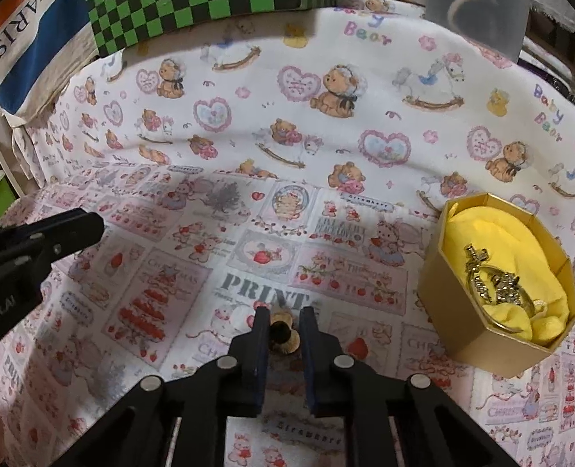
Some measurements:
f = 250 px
(1) camera to the gold octagonal box at pixel 495,276 distance pls
Solution: Estimated at 123 mm.
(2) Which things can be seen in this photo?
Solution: A lined box holding metal chain-like items, a small shiny object, patterned fabric with teddy bears and hearts, and black gripper parts.
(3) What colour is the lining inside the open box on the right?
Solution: Yellow
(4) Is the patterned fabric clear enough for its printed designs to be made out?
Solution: Yes, the lighting is bright enough and the focus sharp enough to make out the printed designs.
